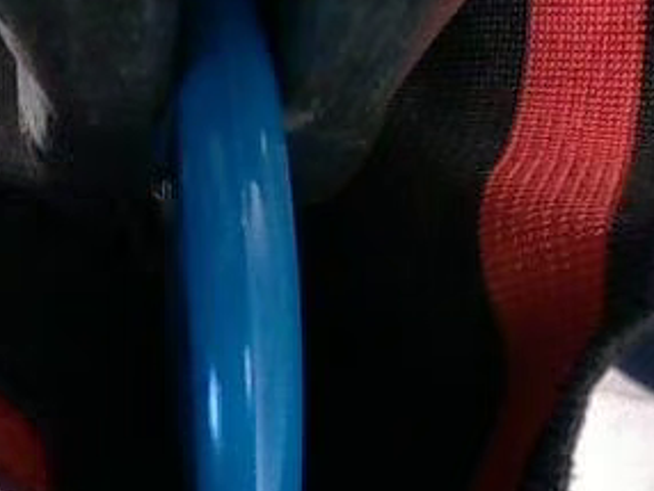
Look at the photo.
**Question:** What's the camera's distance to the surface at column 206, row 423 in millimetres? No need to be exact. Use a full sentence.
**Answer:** From where the picture was taken, the surface at column 206, row 423 is about 71mm away.

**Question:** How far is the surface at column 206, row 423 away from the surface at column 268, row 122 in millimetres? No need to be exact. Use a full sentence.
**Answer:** distance from the surface at column 206, row 423 to the surface at column 268, row 122 is roughly 24mm

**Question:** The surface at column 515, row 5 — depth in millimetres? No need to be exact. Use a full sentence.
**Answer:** In this image, the depth of the surface at column 515, row 5 is roughly 97mm.

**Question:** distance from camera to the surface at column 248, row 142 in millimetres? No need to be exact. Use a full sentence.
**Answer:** Measured from the camera, the surface at column 248, row 142 is 66mm away.

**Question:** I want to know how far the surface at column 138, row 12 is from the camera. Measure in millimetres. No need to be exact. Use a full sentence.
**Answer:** Looking through the camera, the surface at column 138, row 12 is about 61mm away.

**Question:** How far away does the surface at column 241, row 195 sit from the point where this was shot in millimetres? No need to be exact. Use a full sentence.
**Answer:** The distance between the lens and the surface at column 241, row 195 is 66mm.

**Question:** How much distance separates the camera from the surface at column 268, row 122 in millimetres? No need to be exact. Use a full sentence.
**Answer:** The picture puts the surface at column 268, row 122 at a depth of 67mm.

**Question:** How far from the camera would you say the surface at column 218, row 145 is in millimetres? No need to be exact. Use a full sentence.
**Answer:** From where the picture was taken, the surface at column 218, row 145 is about 66mm away.

